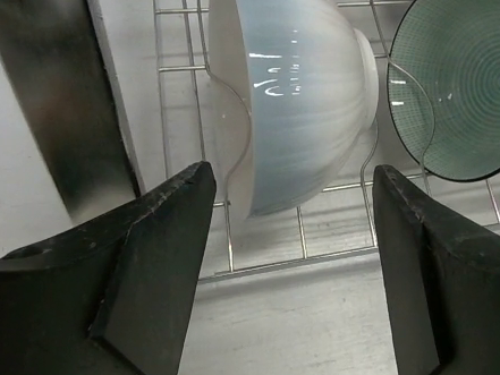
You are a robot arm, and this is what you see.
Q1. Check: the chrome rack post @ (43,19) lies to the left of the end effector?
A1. yes

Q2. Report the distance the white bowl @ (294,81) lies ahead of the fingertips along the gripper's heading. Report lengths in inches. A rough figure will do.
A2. 1 in more.

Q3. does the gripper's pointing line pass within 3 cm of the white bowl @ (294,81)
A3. yes

